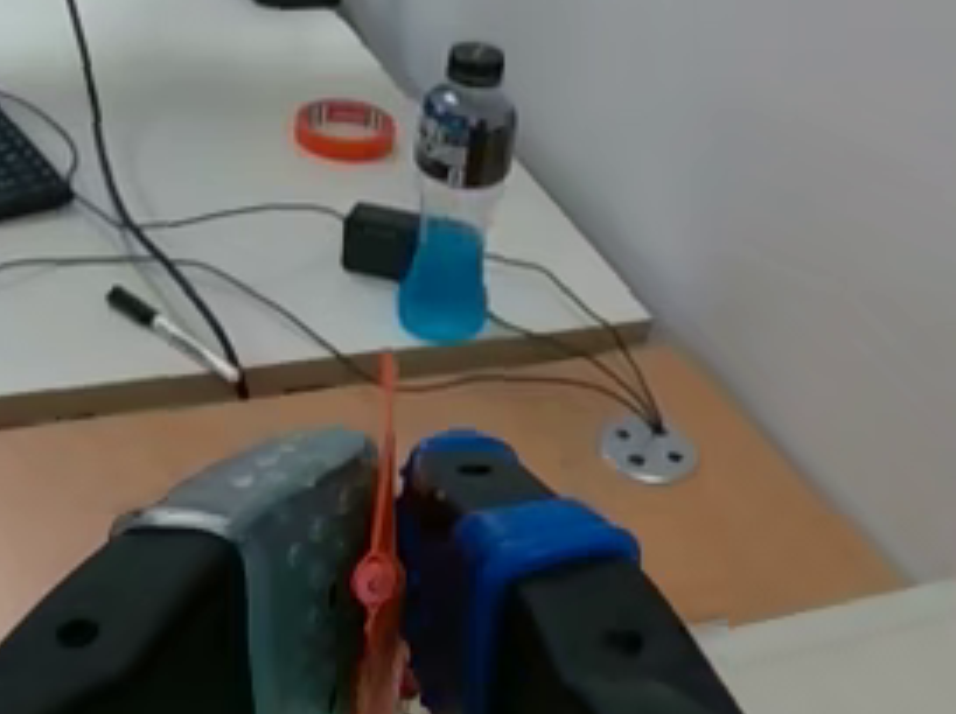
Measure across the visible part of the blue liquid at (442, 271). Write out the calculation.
Physical span ~ 9.1 cm
Endpoints: (442, 222), (442, 341)
Span in the image = 341 - 222 = 119 px
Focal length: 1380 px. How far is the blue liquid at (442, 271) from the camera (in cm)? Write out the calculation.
Distance = focal length * physical span / span in the image = 1380 * 9.1 / 119 = 105.5 cm
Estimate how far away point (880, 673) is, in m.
0.546
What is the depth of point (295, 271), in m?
1.080
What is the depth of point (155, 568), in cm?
9.6
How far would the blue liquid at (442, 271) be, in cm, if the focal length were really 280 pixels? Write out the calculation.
Distance = focal length * physical span / span in the image = 280 * 9.1 / 119 = 21.4 cm
